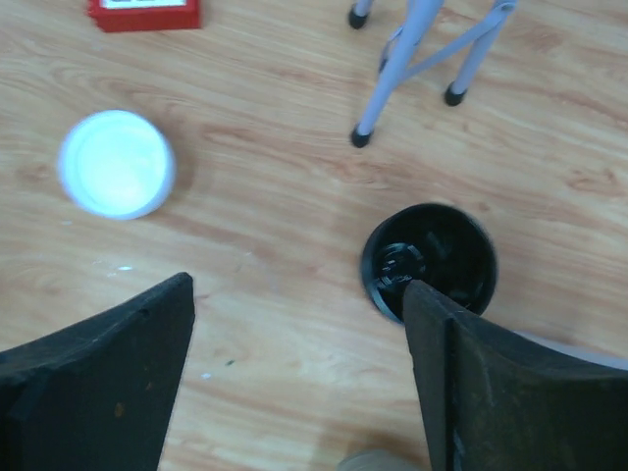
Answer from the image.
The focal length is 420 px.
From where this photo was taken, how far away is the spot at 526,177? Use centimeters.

Around 42.8 centimeters

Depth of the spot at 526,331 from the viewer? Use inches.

Around 16.3 inches

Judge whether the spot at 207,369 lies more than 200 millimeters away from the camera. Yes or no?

Yes

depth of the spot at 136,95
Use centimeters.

Around 41.1 centimeters

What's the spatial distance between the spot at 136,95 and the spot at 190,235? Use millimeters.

Around 148 millimeters

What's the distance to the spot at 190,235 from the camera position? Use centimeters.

Around 40.2 centimeters

